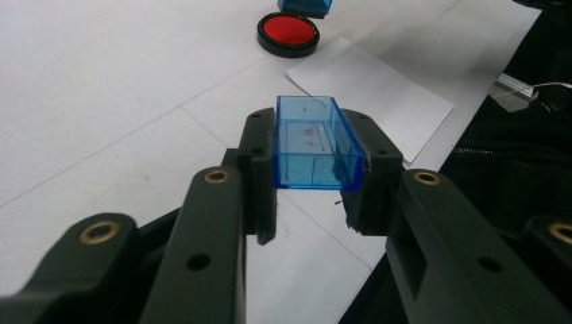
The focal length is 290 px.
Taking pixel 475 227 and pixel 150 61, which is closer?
pixel 475 227

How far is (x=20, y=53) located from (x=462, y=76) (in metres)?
0.446

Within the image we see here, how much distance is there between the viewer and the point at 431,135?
0.888ft

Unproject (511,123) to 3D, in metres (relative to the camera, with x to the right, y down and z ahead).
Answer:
(0.247, -0.042, 0.318)

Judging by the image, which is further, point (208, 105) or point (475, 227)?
point (208, 105)

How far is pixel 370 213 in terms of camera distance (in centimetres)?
9.3

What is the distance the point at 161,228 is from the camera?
0.077 metres

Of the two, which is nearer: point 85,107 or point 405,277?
point 405,277

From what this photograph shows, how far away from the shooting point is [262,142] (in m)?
0.096

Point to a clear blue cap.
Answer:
(310, 143)

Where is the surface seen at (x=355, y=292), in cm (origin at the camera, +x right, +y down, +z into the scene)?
(4.4, 8.2, 18.4)

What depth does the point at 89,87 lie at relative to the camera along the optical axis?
247 mm

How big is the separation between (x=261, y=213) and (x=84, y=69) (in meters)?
0.260

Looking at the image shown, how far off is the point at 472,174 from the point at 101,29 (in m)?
0.391

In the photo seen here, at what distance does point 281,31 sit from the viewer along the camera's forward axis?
314 millimetres

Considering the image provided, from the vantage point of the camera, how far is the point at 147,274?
0.066m

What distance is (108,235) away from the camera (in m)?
0.061

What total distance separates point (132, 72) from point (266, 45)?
132 millimetres
